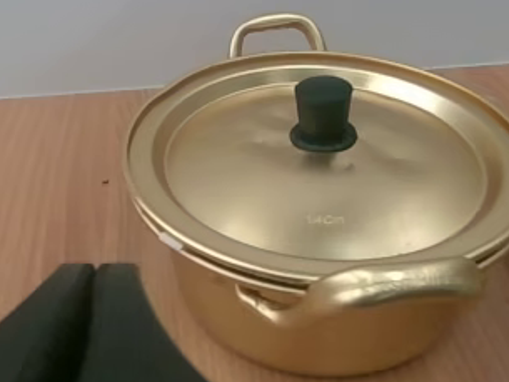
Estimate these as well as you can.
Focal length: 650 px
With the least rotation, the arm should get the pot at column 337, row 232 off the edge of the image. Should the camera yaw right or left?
Left
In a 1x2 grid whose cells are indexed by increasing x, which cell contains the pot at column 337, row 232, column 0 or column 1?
Column 1
